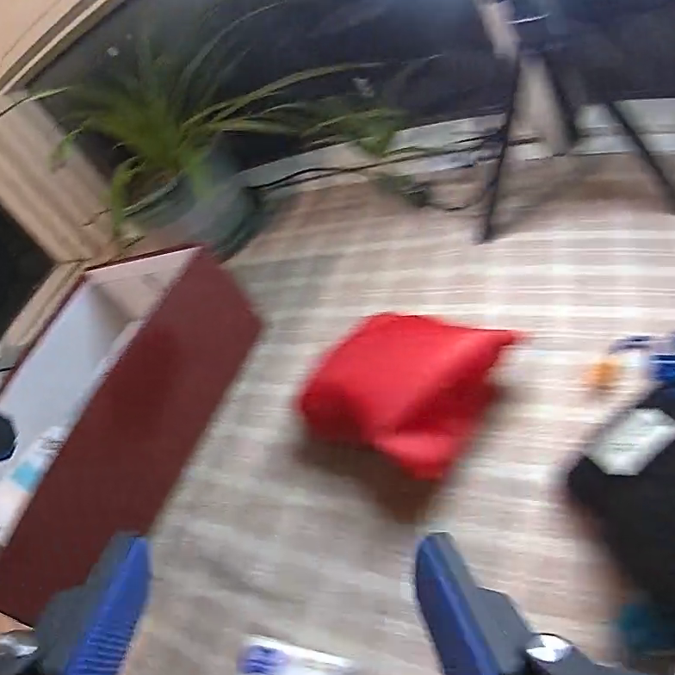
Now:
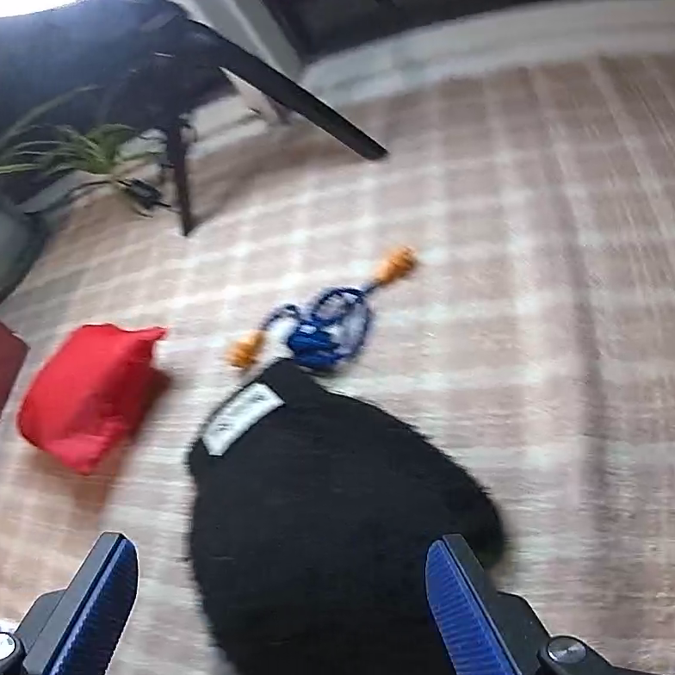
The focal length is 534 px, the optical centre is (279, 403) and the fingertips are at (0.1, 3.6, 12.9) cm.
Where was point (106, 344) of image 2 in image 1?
[438, 337]
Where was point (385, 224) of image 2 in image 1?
out of view
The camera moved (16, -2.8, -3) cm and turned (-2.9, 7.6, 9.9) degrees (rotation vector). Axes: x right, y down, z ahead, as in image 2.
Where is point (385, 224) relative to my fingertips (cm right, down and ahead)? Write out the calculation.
Same point in image 1: out of view, so can't triangulate
Depth ≈ 31.1 cm
Right of the camera ≈ 6.5 cm
Down from the camera ≈ -11.1 cm
From the fingertips = (right, down, depth) − fingertips = (6.5, -11.1, 31.1) − (0.1, 3.6, 12.9) = (6.4, -14.7, 18.2) cm
Between the fingers? no
